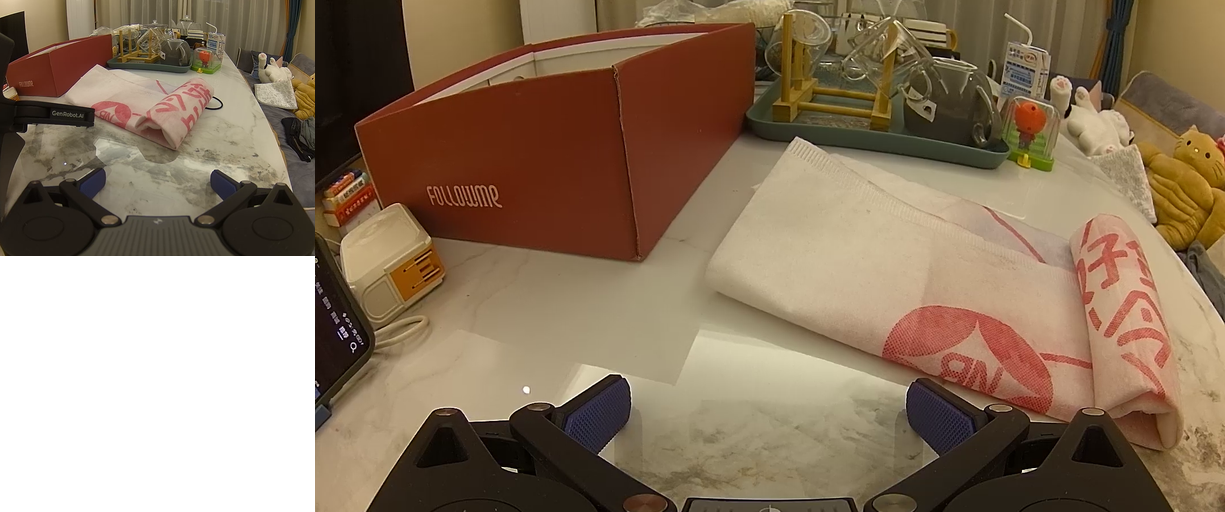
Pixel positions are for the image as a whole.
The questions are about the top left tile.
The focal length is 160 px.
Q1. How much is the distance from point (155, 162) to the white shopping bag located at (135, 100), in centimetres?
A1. 12.1 cm

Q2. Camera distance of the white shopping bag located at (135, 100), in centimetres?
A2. 25.0 cm

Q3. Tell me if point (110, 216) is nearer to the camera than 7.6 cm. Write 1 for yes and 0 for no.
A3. 1

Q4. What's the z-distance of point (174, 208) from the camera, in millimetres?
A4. 122 mm

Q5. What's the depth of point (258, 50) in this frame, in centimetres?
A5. 204.2 cm

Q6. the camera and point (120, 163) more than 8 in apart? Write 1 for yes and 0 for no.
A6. 0

